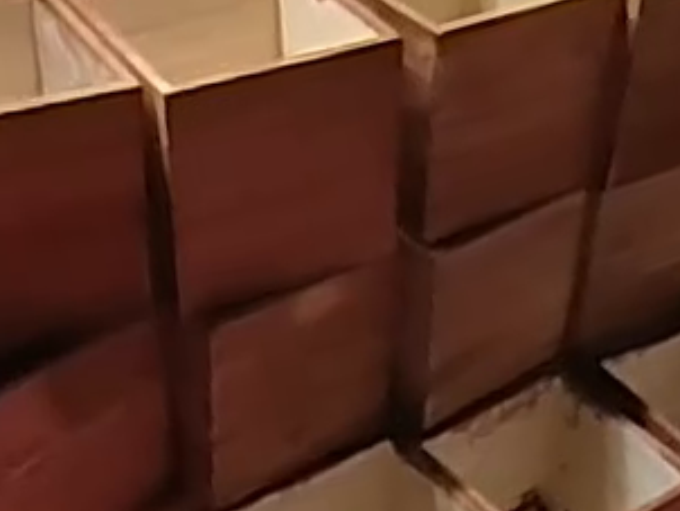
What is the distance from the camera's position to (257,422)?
0.748m

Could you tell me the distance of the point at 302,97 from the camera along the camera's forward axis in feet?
2.214

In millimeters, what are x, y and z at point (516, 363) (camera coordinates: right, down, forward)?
(108, 66, 854)

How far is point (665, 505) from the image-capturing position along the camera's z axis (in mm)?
790

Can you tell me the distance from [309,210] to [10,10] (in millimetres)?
174

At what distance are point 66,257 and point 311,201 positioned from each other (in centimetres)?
12.5

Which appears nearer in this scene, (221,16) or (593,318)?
(221,16)

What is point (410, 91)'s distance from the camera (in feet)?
2.307

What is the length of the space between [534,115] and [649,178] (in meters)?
0.120

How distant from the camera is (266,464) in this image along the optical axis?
2.533ft

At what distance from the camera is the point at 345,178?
0.711m

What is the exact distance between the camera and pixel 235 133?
2.162 ft

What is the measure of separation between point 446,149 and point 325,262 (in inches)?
3.36

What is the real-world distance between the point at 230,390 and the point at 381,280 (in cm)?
10.3

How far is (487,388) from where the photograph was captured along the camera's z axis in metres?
0.844

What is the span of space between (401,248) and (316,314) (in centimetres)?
5.8

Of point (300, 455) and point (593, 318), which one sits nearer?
point (300, 455)

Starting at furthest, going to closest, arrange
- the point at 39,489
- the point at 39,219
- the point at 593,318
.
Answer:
the point at 593,318 → the point at 39,489 → the point at 39,219

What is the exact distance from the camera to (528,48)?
72.7 centimetres

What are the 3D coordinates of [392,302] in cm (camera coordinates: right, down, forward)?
(2.9, 2.6, 77.6)

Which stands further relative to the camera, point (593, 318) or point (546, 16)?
point (593, 318)

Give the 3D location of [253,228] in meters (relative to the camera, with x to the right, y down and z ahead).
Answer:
(-0.041, -0.013, 0.686)

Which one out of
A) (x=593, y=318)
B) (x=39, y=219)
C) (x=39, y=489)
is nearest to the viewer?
(x=39, y=219)
